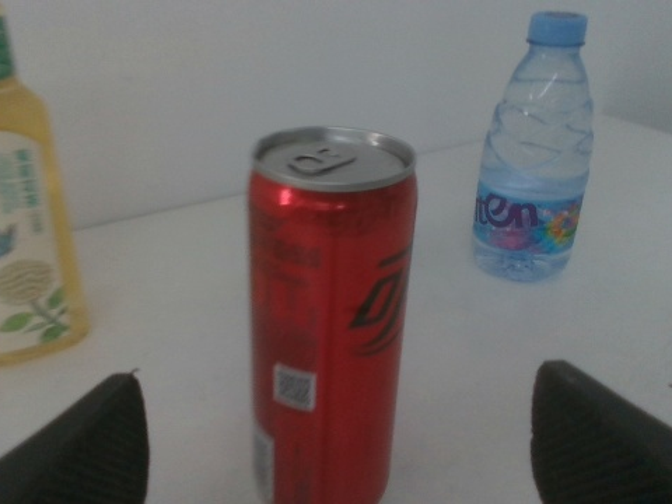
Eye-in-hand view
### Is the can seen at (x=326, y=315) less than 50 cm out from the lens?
Yes

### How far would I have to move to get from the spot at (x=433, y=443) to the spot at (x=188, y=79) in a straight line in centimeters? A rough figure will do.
33 cm

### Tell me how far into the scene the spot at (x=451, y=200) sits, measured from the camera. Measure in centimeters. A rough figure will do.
56 cm

